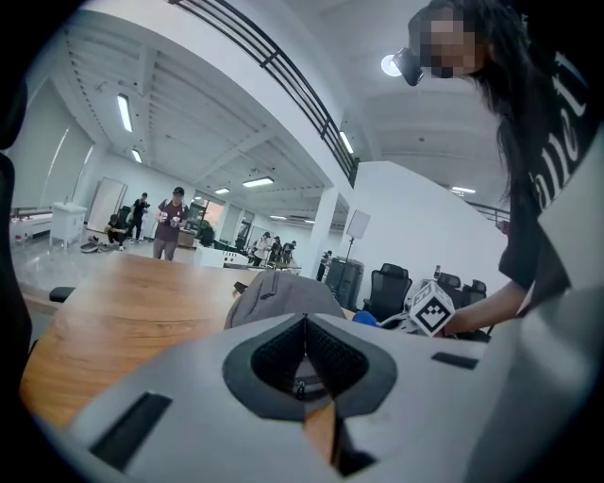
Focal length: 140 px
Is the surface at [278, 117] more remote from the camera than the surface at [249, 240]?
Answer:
nope
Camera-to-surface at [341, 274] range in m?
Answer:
2.25 metres
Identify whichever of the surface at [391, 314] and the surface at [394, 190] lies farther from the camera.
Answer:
the surface at [394, 190]
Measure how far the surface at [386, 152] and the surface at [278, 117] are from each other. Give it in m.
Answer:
5.19 metres
